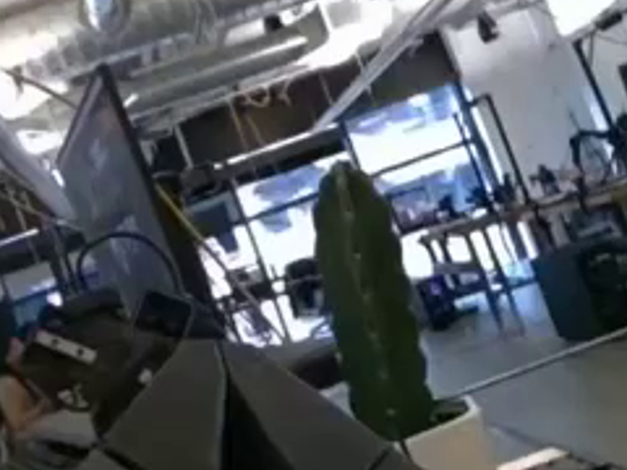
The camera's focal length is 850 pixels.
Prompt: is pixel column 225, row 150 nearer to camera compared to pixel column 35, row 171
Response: no

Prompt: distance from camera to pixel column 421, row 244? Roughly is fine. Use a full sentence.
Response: The camera sees pixel column 421, row 244 at a depth of 534 centimetres.

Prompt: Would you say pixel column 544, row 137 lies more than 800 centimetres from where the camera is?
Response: no

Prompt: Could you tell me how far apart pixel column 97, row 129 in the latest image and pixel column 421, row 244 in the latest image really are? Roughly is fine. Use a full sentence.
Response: The straight-line distance between pixel column 97, row 129 in the latest image and pixel column 421, row 244 in the latest image is 416 centimetres.

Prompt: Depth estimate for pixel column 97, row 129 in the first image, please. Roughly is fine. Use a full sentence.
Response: The range from the camera to pixel column 97, row 129 in the first image is 129 centimetres.

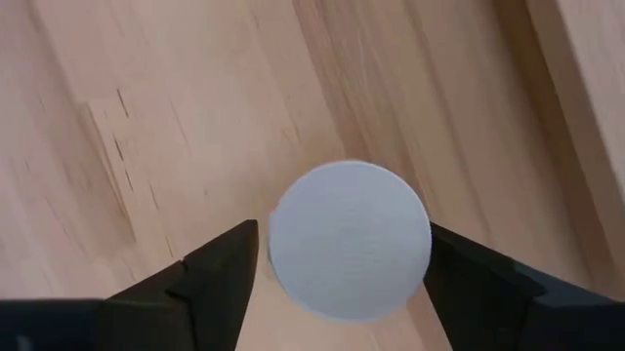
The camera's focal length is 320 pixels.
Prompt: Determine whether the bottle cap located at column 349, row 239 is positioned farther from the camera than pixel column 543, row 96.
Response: no

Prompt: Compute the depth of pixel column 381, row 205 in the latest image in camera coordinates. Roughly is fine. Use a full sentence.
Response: The estimated depth of pixel column 381, row 205 in the latest image from the camera is 9 centimetres.

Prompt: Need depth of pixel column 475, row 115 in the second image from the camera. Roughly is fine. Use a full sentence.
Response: From where the picture was taken, pixel column 475, row 115 in the second image is about 15 centimetres away.

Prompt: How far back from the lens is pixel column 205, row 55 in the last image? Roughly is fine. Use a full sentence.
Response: The camera sees pixel column 205, row 55 in the last image at a depth of 15 centimetres.

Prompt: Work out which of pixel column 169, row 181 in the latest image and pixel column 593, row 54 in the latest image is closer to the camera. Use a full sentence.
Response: Of pixel column 169, row 181 in the latest image and pixel column 593, row 54 in the latest image, the one in front from the camera's view is pixel column 593, row 54 in the latest image.

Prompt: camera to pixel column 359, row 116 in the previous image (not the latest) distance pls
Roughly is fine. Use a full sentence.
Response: Along the camera's viewing axis, pixel column 359, row 116 in the previous image (not the latest) is 549 centimetres out.

